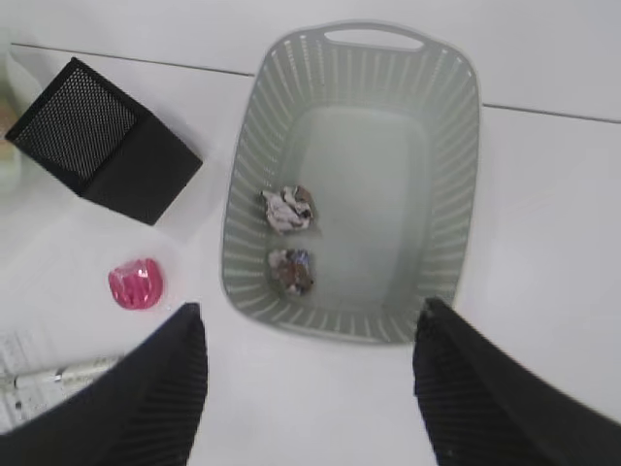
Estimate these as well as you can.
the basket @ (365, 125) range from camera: 406 mm
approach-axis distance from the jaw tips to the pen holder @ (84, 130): 232 mm
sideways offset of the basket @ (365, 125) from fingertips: right 55 mm
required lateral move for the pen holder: left
